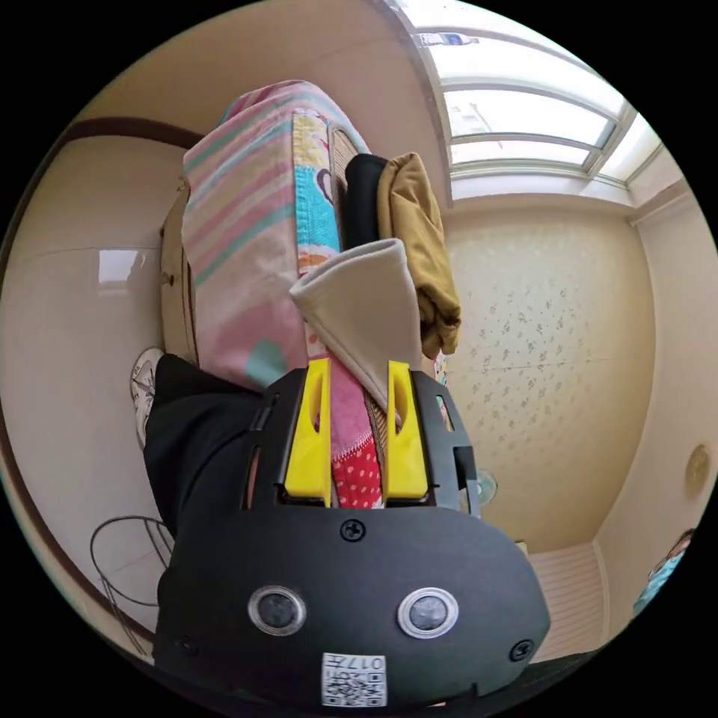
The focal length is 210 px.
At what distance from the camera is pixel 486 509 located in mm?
1920

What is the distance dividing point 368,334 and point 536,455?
2422 mm

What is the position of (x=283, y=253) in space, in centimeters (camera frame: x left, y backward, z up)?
(10.7, -24.8, 15.3)

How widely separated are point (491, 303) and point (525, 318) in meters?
0.337

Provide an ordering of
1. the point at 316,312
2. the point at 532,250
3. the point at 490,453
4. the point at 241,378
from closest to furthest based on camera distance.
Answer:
the point at 316,312
the point at 241,378
the point at 532,250
the point at 490,453

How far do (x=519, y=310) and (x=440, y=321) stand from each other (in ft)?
5.632

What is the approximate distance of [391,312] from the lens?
256 millimetres

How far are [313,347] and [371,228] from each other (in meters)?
0.201

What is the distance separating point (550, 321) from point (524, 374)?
0.537 m

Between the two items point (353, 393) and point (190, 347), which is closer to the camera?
point (353, 393)

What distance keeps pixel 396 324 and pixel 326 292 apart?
9.9 centimetres

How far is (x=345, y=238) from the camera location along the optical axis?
0.306 meters

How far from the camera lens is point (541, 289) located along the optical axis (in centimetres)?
135.0

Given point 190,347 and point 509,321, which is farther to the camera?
point 509,321

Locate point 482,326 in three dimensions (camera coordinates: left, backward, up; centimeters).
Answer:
(-103.4, -164.3, 35.4)

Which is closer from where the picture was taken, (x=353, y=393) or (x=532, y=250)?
(x=353, y=393)

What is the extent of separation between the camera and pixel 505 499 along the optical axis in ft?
5.932

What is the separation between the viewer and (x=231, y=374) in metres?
0.331

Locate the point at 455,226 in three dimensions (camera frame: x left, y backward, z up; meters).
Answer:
(-0.804, -1.494, 1.226)

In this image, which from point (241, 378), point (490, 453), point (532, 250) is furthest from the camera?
point (490, 453)

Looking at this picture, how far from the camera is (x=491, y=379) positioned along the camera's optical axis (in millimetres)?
1705

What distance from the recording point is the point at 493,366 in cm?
167.2

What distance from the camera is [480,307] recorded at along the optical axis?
63.38 inches
